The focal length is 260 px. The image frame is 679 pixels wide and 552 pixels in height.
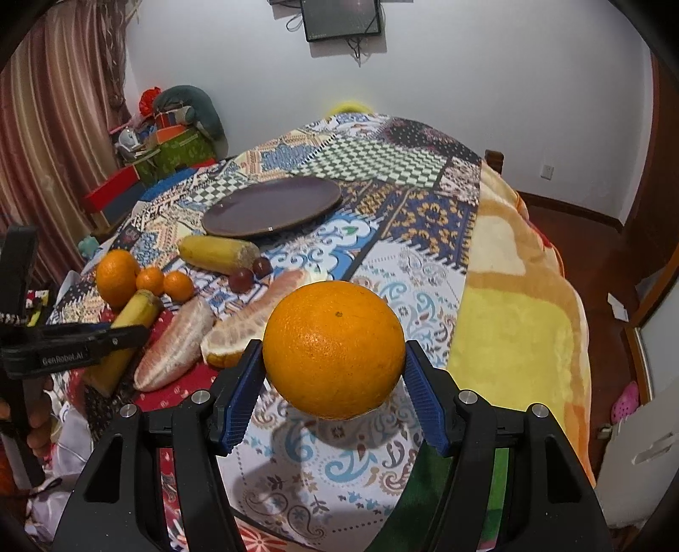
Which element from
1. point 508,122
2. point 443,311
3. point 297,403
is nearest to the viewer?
point 297,403

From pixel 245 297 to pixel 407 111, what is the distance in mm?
1423

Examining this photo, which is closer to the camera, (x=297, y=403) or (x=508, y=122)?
(x=297, y=403)

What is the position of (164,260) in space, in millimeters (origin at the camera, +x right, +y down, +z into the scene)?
(-216, -27, 289)

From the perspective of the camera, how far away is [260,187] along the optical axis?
1.307 ft

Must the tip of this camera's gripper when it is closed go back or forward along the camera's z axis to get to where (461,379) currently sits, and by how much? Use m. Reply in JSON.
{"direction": "forward", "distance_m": 0.031}

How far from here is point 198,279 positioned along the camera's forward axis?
0.264 metres

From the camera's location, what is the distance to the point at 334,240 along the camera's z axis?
270mm

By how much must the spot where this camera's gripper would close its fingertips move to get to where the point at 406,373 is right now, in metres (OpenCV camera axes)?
(0.030, 0.002, -0.026)

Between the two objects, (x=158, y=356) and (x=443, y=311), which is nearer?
(x=158, y=356)

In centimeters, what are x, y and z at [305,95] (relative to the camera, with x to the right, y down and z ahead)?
(-15.1, -106.9, 123.2)

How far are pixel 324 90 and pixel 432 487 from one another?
1607 mm

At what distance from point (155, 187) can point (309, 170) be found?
842 mm

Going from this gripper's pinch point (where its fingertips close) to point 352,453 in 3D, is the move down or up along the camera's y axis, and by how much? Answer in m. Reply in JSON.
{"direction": "down", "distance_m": 0.057}

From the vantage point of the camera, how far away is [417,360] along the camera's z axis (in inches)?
3.82

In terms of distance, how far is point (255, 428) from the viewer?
0.132 meters

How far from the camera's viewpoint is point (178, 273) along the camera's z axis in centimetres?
22.7

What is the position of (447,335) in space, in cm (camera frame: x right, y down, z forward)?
(8.8, 4.1, 18.5)

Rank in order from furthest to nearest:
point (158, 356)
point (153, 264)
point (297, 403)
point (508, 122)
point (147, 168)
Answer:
point (147, 168), point (508, 122), point (153, 264), point (158, 356), point (297, 403)

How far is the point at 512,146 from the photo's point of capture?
43.47 inches

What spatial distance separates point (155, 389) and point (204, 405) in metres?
0.132

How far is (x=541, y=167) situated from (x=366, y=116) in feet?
4.337

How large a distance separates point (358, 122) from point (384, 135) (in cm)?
9.6

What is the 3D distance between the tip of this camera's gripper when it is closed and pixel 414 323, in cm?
8.5

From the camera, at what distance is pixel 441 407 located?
0.070m

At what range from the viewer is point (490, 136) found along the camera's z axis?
1.119 m

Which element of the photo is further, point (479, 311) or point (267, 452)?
point (479, 311)
